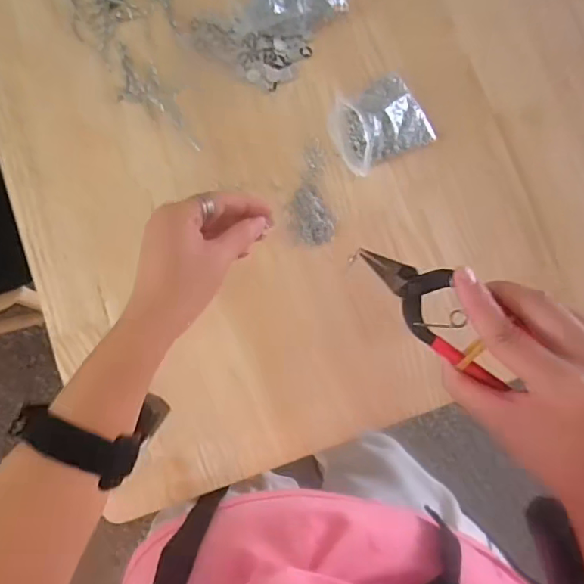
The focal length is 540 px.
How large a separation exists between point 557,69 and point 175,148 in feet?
1.493

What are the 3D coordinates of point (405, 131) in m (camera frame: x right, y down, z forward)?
(0.125, -0.177, 0.589)

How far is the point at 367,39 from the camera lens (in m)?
0.616

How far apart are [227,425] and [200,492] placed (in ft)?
0.232

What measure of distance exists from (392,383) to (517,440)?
277 mm

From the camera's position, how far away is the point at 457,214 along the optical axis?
0.593m

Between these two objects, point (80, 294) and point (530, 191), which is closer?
point (80, 294)

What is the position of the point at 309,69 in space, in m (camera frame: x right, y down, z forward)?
(0.020, -0.251, 0.605)

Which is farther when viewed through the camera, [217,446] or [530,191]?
[530,191]

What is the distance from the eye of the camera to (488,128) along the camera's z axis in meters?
0.613

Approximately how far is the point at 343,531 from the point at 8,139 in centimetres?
50.7

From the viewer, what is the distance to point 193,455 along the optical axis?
1.737 ft

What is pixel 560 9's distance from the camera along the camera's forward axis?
0.646 m

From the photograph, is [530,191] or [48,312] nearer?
[48,312]

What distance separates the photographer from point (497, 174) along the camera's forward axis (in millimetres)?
609

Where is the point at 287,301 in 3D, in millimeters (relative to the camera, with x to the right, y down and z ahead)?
(-4, 10, 561)

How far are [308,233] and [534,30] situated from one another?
37.8 cm

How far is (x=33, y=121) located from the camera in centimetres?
56.8

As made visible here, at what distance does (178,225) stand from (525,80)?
1.591 ft

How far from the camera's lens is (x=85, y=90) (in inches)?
22.66

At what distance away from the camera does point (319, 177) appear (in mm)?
594
